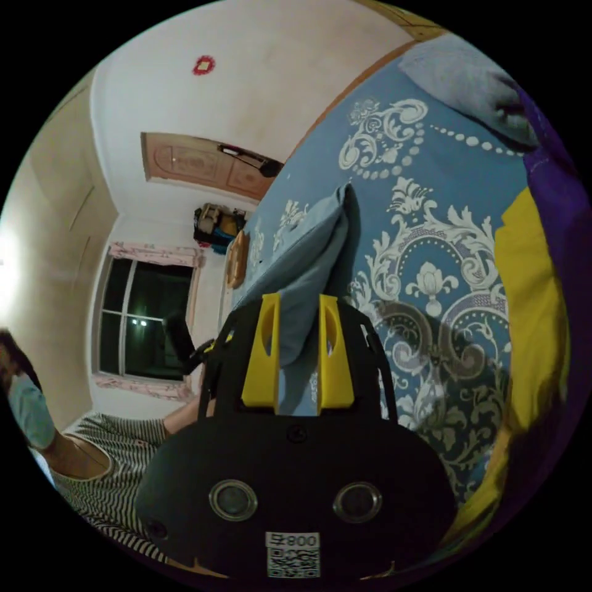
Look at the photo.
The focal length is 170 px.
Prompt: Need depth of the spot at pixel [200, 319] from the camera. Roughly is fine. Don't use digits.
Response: Three hundred twenty-eight centimetres

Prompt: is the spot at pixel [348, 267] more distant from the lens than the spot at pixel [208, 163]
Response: No

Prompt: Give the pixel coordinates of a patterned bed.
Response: [431, 203]

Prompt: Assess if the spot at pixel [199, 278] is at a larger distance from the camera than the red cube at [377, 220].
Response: Not in this picture

